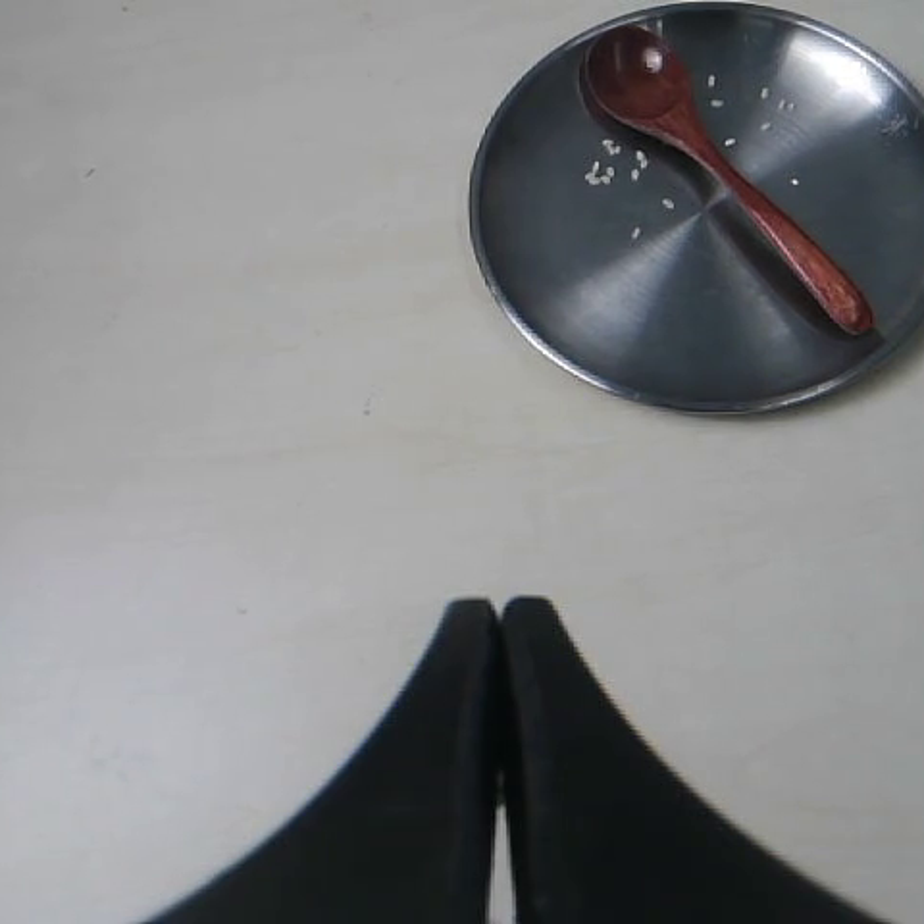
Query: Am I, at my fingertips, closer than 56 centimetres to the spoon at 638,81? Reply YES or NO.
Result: YES.
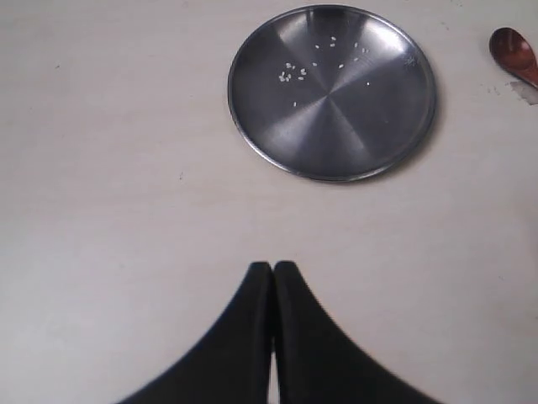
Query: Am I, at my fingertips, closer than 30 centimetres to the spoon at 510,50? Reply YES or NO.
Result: NO.
